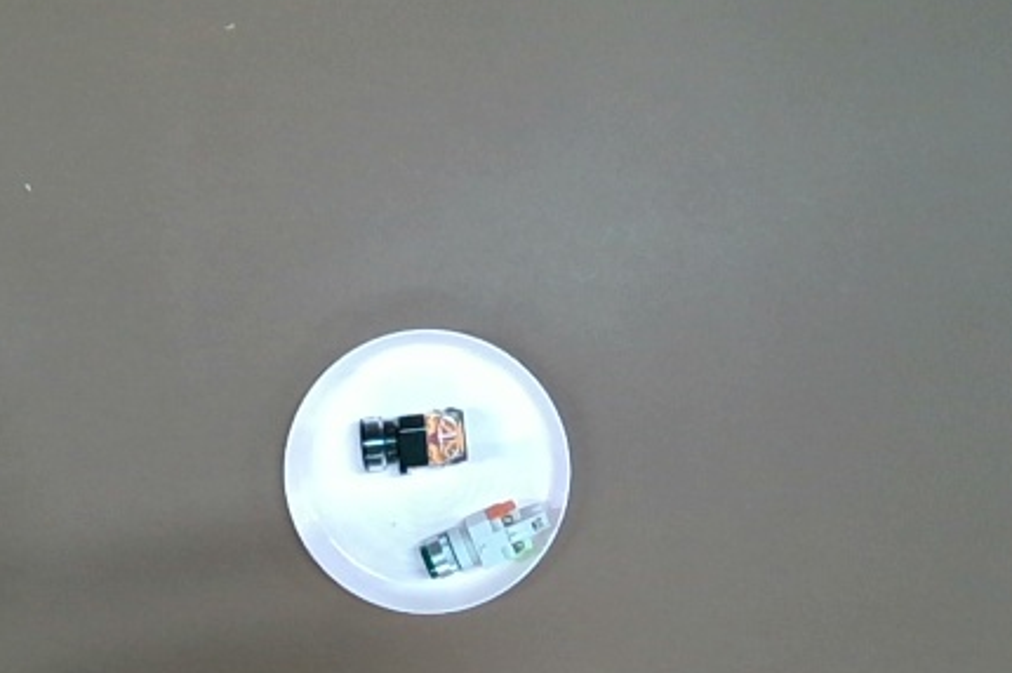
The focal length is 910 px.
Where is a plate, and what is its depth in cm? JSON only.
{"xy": [363, 521], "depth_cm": 60.4}
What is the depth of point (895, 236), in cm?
58.7
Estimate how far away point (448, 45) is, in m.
0.58
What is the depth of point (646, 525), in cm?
60.6
